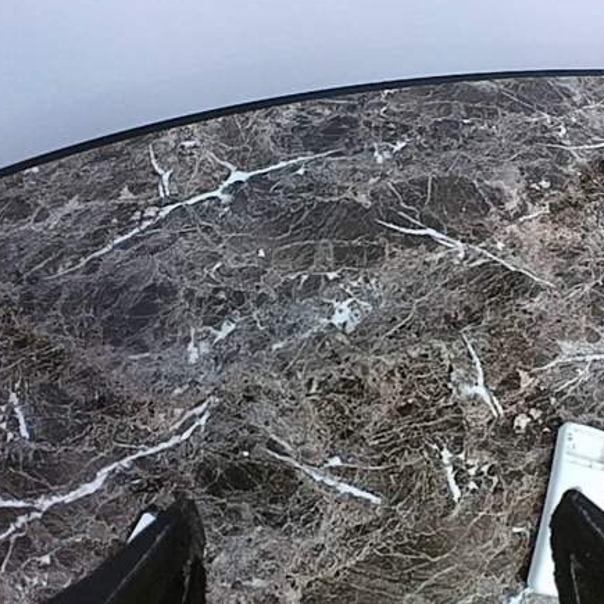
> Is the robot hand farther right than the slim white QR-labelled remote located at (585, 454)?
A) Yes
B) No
B
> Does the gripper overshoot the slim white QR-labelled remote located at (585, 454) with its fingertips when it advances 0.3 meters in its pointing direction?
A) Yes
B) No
A
